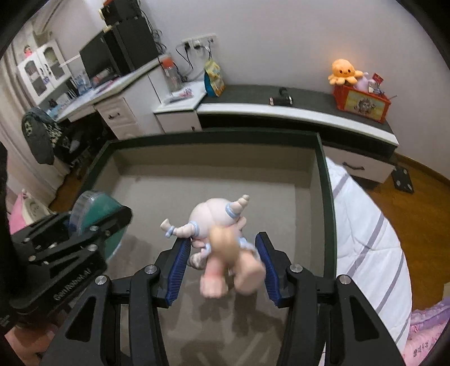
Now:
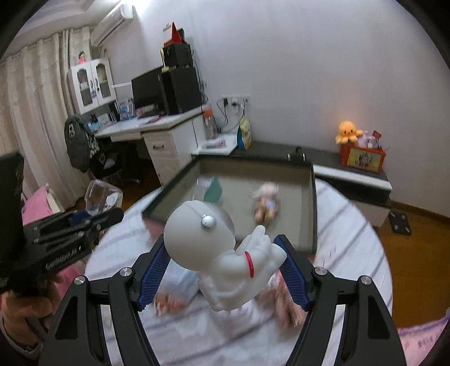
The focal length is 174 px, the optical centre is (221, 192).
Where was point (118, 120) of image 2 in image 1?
[78, 95]
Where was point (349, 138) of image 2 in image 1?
[346, 79]
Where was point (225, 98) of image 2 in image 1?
[186, 43]
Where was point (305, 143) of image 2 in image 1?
[291, 83]
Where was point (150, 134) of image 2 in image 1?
[103, 104]
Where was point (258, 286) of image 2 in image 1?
moved
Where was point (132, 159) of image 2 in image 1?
[97, 132]
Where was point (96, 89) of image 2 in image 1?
[48, 74]
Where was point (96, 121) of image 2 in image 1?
[55, 105]
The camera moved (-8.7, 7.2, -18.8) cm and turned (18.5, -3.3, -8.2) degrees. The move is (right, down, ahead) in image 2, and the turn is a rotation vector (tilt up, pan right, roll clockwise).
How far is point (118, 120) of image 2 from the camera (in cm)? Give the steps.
Match in image 1: (78, 95)
Lens distortion: too large to triangulate
Estimated depth ≈ 193.3 cm
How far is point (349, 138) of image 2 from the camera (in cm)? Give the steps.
Match in image 1: (346, 79)
Lens distortion: too large to triangulate
Estimated depth ≈ 84.4 cm
